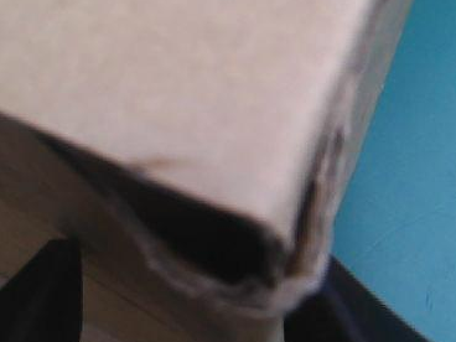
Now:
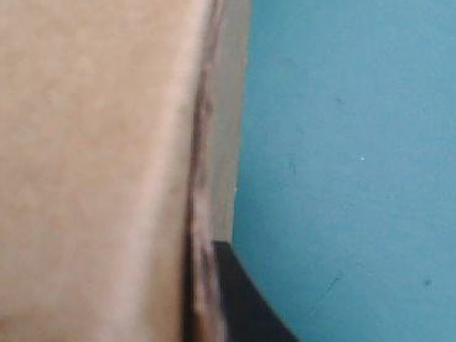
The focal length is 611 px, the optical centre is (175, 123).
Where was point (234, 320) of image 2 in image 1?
on the gripper
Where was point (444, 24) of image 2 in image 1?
out of view
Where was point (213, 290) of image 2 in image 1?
on the gripper
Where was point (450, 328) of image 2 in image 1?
out of view
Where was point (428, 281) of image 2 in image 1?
out of view
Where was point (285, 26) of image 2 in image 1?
out of view
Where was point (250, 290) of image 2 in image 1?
on the gripper
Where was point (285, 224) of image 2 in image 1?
out of view
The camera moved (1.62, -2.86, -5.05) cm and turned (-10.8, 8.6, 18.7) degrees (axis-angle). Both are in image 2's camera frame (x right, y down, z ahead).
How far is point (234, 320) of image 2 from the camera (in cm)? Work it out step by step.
Match in image 1: it moves with the camera, so can't triangulate
Depth by eye ≈ 8.9 cm
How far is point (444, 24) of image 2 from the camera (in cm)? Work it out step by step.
Match in image 1: out of view, so can't triangulate
Depth by eye ≈ 29.0 cm
